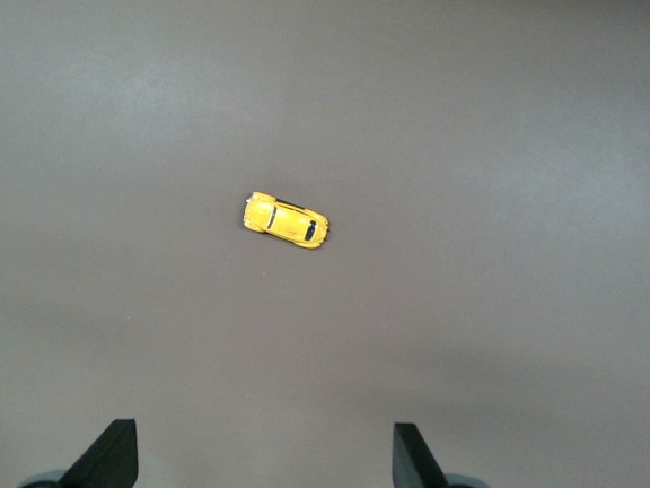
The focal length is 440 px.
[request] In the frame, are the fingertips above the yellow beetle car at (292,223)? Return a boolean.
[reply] False
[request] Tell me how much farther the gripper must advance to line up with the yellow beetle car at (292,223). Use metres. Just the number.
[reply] 0.386
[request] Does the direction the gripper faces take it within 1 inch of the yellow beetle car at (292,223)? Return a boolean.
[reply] False
